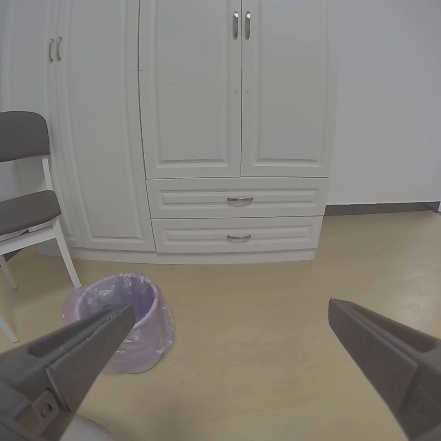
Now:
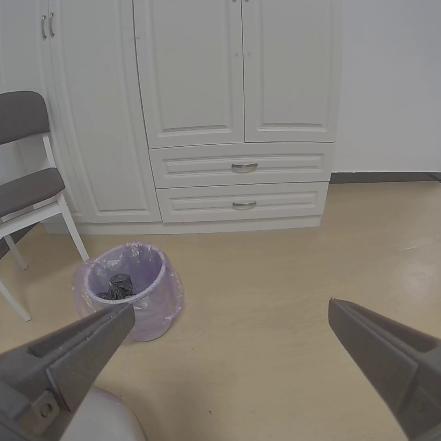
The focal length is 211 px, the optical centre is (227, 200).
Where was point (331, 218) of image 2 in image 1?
[325, 251]
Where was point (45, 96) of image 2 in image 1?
[47, 118]
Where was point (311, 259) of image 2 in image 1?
[305, 293]
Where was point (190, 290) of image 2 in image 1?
[181, 323]
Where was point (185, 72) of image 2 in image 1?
[185, 106]
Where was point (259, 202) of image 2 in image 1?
[253, 235]
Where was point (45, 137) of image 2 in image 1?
[44, 159]
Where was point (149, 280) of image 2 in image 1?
[141, 313]
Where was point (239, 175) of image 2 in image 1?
[234, 209]
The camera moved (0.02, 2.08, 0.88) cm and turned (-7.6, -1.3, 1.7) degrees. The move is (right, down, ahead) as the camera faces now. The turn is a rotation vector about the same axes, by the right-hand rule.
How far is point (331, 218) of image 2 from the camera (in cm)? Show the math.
Match in image 1: (325, 251)
Lens distortion: too large to triangulate
Depth by eye ≈ 111.9 cm
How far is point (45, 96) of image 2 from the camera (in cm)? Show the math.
Match in image 1: (47, 118)
Lens distortion: too large to triangulate
Depth by eye ≈ 69.0 cm
